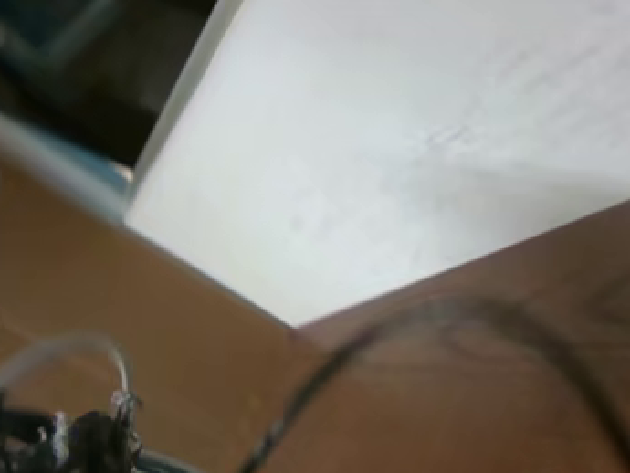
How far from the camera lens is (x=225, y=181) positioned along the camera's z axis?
31.06 inches

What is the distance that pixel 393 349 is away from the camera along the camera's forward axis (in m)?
0.707

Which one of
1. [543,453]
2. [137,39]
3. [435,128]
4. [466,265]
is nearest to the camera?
[543,453]

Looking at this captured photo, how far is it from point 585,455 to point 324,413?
1.463ft

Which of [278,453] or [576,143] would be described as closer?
[576,143]

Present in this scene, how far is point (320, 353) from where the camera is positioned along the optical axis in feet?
3.005

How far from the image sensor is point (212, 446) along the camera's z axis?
101.2cm

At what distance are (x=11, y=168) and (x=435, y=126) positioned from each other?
2.524 feet

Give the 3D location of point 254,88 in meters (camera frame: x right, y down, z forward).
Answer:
(-0.057, -0.146, 0.603)

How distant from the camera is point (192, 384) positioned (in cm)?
102.8

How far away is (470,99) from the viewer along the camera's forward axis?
477 millimetres

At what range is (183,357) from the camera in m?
1.036

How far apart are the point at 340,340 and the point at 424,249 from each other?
0.248 m

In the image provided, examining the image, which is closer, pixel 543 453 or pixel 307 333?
pixel 543 453

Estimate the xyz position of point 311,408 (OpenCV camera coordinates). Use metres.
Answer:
(-0.003, 0.238, 0.825)

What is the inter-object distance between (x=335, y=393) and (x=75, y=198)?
22.21 inches

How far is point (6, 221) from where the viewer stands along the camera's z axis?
0.990 metres

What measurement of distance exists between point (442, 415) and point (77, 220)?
2.405ft

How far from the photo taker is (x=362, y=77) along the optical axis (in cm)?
51.7

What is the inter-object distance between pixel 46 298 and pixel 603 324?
33.04 inches

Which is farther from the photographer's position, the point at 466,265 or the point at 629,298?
the point at 466,265

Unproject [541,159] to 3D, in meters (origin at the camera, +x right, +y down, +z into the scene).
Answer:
(0.195, -0.066, 0.490)

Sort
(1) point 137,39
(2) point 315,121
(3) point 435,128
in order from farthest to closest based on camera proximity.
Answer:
(1) point 137,39
(2) point 315,121
(3) point 435,128
